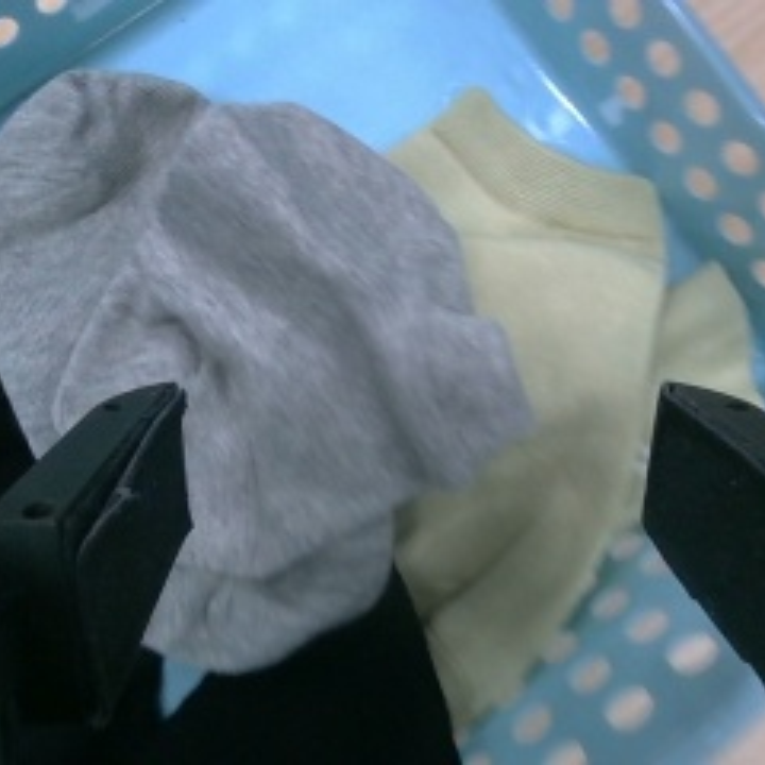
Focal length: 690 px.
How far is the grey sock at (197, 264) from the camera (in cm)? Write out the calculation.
Real size ≈ 13.9 cm
Edge pixels: (86, 75), (384, 581)
Size in the image = √((384 − 86)² + (581 − 75)²) = 587 px
Depth = focal length × real size ÷ size in the image = 690 × 13.9 ÷ 587 = 16.3 cm
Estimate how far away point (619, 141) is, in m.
0.19
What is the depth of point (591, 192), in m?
0.19
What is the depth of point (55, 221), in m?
0.17
